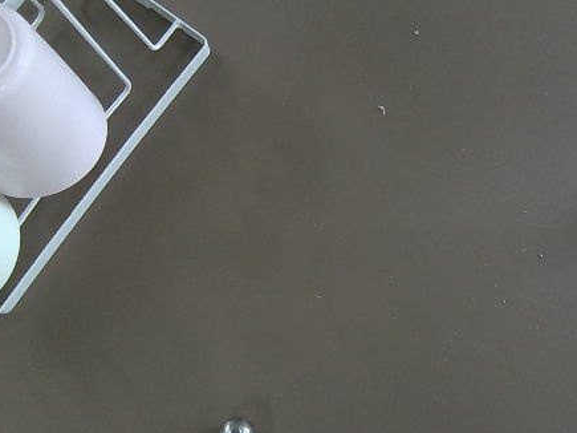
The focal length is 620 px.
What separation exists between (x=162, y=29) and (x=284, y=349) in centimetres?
23.7

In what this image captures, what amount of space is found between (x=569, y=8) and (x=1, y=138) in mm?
387

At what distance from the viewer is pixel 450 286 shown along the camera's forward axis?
412 mm

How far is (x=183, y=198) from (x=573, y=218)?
269 mm

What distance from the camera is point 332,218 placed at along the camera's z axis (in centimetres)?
42.0

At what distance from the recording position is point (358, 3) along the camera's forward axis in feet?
1.454

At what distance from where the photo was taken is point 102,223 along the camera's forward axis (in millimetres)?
422

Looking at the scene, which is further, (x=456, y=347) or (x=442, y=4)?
(x=442, y=4)

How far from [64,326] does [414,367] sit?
0.758 ft

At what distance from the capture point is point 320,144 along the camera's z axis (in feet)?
1.405

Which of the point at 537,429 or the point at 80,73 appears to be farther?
the point at 80,73

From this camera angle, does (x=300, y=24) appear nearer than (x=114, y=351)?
No

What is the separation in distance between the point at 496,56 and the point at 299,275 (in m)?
0.212

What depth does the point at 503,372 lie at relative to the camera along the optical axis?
40.4cm

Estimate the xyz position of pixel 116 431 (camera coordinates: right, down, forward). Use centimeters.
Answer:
(-11.0, 13.7, 40.1)

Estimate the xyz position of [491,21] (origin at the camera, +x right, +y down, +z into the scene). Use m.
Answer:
(0.147, -0.141, 0.440)

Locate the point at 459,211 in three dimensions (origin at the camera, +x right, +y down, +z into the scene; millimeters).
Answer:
(118, -3, 420)

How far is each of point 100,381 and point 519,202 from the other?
1.000ft

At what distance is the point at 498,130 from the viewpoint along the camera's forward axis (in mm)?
428

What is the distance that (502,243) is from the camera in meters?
0.416

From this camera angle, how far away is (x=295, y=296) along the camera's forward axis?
0.413 meters
